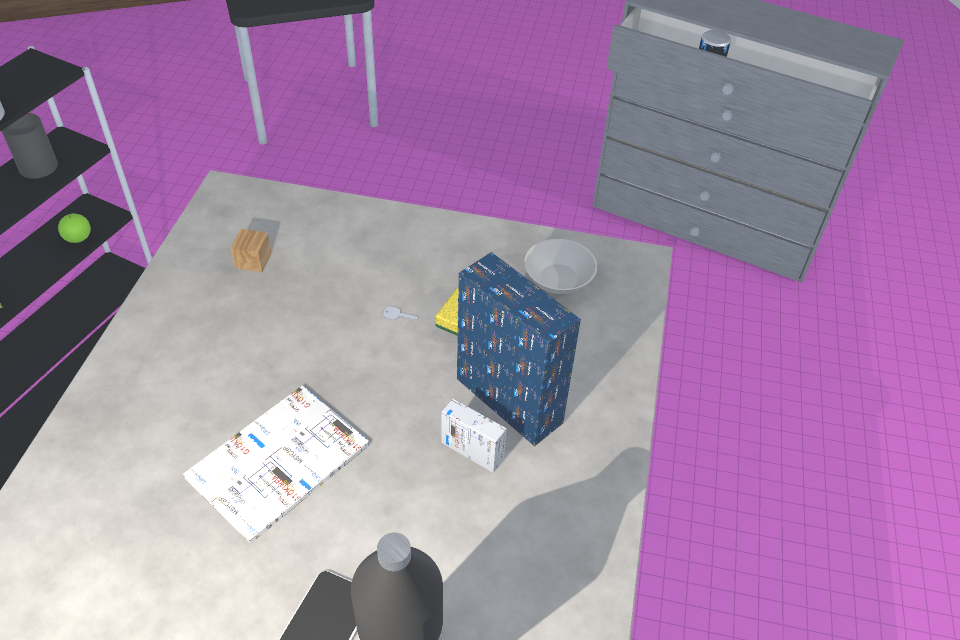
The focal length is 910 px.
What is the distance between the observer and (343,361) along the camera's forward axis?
1353mm

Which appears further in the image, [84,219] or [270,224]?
[84,219]

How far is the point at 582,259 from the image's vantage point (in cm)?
148.4

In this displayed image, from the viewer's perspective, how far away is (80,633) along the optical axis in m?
1.069

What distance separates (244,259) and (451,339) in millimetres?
361

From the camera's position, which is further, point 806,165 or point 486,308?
point 806,165

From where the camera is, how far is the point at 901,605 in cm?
202.8

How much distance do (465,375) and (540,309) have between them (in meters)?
0.221

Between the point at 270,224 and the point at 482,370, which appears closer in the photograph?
the point at 482,370

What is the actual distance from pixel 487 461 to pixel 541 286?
1.079ft

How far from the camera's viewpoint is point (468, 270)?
117.4cm

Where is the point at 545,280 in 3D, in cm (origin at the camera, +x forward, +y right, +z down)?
(147.2, 10.6, -6.4)

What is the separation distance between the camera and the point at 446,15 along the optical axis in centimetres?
363.4

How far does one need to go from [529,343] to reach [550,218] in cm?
176.0

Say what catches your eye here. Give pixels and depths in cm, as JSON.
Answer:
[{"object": "cube", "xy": [251, 250], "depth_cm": 143.8}, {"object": "bowl", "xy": [560, 265], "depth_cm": 149.6}]

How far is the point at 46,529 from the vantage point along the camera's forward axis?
1157 millimetres

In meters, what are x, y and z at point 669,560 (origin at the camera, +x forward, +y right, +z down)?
(2.084, 0.433, 0.549)

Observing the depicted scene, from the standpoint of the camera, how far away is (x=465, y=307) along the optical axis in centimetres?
120.6
